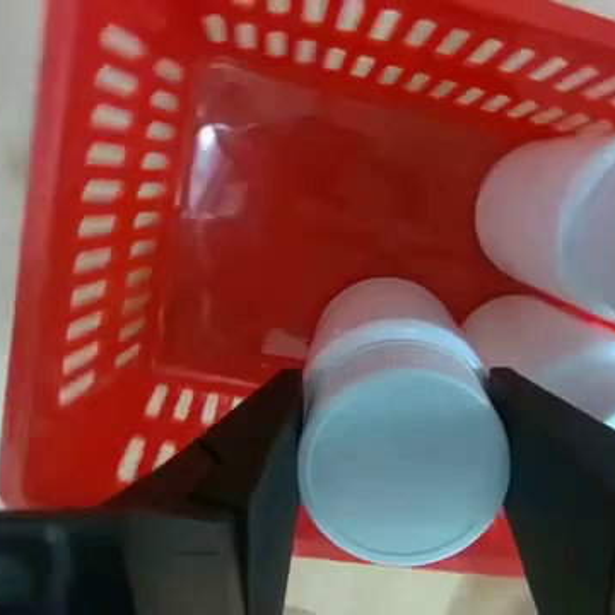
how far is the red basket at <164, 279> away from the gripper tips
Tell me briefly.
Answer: Close to 78 mm.
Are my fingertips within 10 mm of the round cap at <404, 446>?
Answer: no
